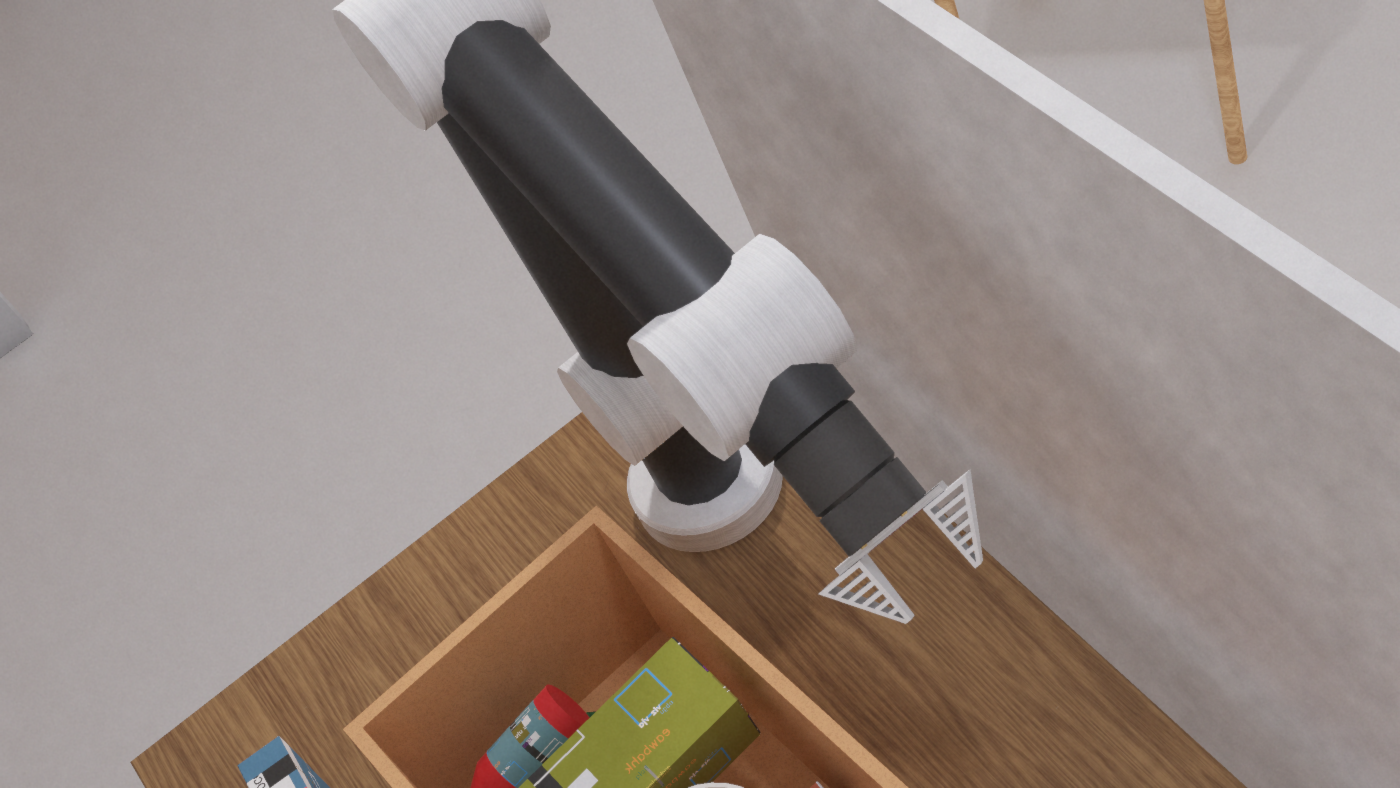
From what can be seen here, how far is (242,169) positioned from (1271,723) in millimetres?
2624

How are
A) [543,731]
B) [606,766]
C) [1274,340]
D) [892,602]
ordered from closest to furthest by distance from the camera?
[1274,340] → [892,602] → [606,766] → [543,731]

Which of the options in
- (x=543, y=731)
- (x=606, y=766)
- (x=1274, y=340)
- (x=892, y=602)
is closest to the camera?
(x=1274, y=340)

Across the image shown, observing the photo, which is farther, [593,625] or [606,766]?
[593,625]

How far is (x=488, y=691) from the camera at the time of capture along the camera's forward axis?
1624mm

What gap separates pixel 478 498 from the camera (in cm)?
187.9

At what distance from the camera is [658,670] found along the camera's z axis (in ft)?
4.89

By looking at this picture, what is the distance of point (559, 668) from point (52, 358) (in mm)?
2218

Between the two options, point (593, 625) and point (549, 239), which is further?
point (593, 625)

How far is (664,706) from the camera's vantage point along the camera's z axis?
58.15 inches

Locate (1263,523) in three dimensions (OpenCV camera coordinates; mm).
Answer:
(363, 83, 1313)

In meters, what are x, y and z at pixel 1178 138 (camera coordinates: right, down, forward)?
(0.732, -0.391, 3.114)

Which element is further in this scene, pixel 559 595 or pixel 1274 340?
pixel 559 595

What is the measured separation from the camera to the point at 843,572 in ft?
4.36

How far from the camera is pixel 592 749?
58.09 inches

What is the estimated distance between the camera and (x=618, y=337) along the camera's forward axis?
5.216 feet

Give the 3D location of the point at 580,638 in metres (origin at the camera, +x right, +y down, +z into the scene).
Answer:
(-0.098, 0.200, 1.664)

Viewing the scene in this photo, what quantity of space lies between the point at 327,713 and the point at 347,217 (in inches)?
75.77

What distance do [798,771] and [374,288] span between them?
2.02 meters

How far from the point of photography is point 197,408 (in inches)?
134.62

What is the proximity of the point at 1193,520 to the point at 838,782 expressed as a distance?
334 millimetres

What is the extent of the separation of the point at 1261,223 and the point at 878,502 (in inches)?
12.91

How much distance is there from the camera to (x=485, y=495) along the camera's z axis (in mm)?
1879
